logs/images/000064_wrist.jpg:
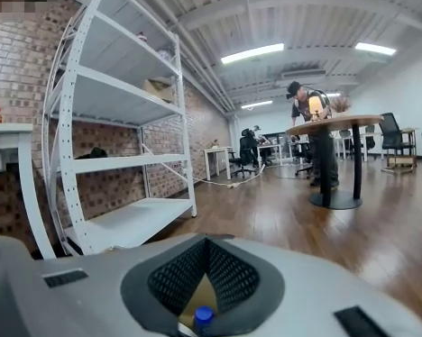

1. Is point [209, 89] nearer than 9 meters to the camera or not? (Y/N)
Y
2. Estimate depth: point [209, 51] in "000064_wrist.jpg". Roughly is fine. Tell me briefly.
It's about 2.4 meters away.
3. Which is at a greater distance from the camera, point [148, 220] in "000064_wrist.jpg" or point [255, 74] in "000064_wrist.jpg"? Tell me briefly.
Point [255, 74] in "000064_wrist.jpg", by depth.
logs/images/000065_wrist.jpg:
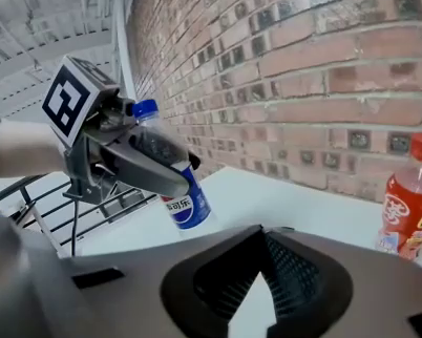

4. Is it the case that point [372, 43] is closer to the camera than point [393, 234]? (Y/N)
N
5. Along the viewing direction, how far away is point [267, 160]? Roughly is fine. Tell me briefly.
The depth is 0.5 meters.
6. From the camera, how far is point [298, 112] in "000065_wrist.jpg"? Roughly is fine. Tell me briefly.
Its depth is about 0.3 meters.
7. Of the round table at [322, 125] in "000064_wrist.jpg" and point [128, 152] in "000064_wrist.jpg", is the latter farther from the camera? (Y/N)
Y
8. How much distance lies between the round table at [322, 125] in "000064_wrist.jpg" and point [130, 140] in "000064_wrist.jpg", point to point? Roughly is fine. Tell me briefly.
~1.7 meters
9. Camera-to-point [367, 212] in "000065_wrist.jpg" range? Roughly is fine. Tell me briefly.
Point [367, 212] in "000065_wrist.jpg" sits about 0.2 meters away.
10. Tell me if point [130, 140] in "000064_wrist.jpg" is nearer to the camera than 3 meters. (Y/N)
Y
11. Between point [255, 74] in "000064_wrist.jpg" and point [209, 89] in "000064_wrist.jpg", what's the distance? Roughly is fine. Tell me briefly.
That's roughly 1.4 meters.
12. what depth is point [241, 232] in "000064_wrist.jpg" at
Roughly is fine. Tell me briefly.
The camera is 0.9 meters from point [241, 232] in "000064_wrist.jpg".
